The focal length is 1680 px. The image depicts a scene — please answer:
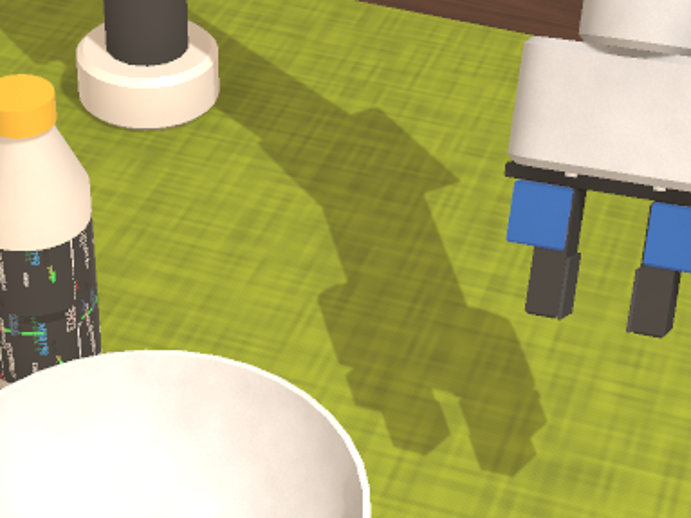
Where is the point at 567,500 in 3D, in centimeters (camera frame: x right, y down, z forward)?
(9.8, 10.7, 74.5)

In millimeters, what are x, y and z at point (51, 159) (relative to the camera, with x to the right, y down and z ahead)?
(-124, -42, 714)

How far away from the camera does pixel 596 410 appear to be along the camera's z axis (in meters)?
0.79

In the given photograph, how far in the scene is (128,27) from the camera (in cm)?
94.4

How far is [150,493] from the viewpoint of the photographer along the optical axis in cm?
72.6

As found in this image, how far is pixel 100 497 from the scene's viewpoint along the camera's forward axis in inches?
28.42

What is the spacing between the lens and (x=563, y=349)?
0.83 meters

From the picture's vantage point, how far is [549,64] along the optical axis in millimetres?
634

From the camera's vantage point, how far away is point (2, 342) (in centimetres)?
75.9

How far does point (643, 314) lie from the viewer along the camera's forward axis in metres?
0.64

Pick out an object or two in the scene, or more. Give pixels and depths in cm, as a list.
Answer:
- bottle [31,237]: 72.0 cm
